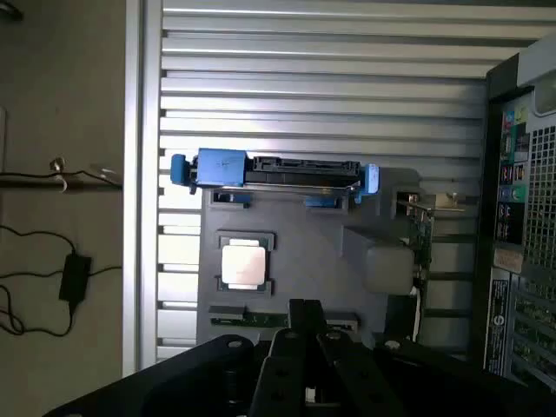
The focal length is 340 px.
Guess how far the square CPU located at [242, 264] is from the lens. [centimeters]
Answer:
33.1
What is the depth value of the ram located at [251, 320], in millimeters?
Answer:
334
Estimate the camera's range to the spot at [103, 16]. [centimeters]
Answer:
117.3
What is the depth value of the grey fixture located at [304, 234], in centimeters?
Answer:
34.2
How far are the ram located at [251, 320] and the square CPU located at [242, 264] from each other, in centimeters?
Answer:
5.6
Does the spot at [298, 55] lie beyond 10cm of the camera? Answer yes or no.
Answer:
yes
